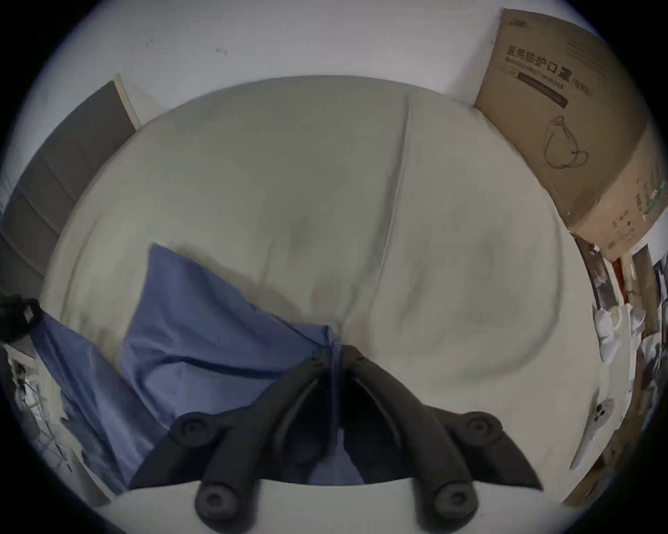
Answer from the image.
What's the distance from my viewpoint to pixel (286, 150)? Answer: approximately 0.211 m
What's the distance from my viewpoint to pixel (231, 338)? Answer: approximately 0.117 m
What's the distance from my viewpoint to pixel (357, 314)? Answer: approximately 0.130 m
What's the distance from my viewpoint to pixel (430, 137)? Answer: approximately 0.241 m
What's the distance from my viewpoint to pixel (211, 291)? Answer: approximately 0.128 m
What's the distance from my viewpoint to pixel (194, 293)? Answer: approximately 0.123 m
